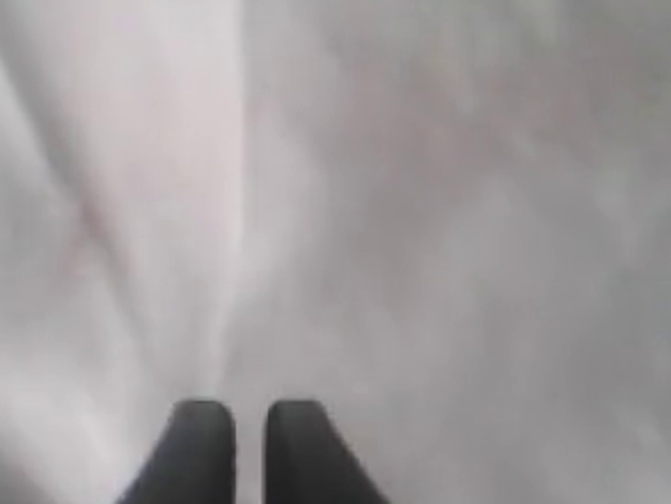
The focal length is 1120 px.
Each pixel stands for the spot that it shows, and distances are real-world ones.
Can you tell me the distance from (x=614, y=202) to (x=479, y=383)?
32mm

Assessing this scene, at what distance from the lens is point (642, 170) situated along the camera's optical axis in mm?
160

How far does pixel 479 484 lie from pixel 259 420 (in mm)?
33

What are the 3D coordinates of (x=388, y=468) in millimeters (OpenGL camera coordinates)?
(7, -29, -154)

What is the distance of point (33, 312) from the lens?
0.444ft

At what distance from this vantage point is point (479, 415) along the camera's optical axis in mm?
156

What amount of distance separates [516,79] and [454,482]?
0.055 metres

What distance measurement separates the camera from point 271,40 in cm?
14.6

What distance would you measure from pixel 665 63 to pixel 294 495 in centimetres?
9.1

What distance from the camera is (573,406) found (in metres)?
0.160

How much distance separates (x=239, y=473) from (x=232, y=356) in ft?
0.141

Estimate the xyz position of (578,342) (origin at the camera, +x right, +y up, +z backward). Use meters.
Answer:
(0.034, -0.013, -0.160)

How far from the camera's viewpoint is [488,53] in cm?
15.2

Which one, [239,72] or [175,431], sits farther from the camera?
[239,72]

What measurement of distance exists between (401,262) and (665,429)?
46mm

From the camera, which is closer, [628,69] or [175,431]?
[175,431]

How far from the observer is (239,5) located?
14.4 centimetres

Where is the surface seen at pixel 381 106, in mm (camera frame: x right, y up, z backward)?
(6, 19, -150)

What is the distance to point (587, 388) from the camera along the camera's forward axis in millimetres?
161

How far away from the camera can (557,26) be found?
0.500 feet
